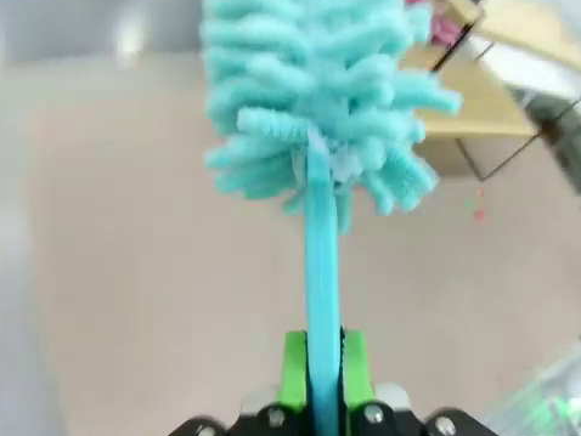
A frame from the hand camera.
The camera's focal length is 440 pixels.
What's the distance to the fluffy teal duster at column 314, row 90 from the camera position, in mm? Digits only.
119
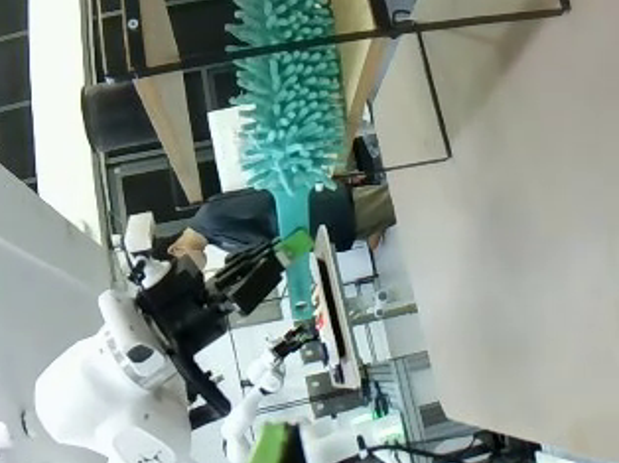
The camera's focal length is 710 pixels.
What's the distance to point column 221, row 274 from the camera position, in mm? Digits only.
729
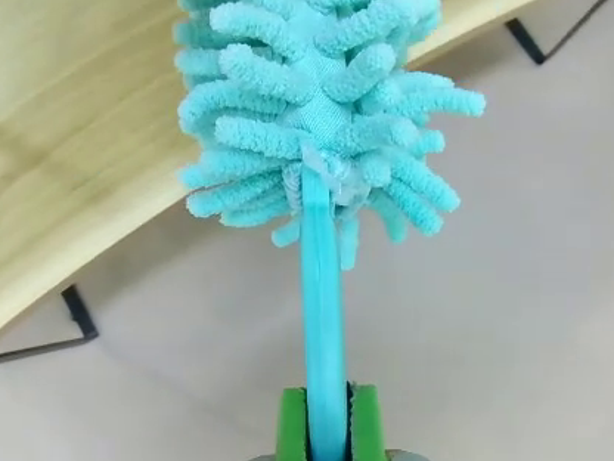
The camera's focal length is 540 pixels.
What's the distance to point column 259, row 253 from the camera position, in mm? Digits only.
375
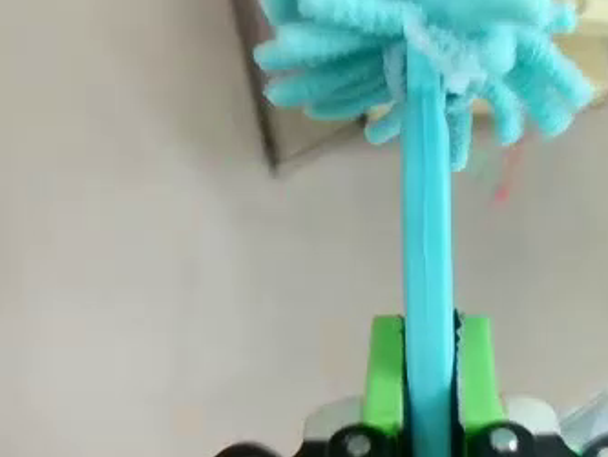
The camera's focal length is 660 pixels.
What's the distance to point column 439, row 117 from the camera position, in mm? Digits only.
129
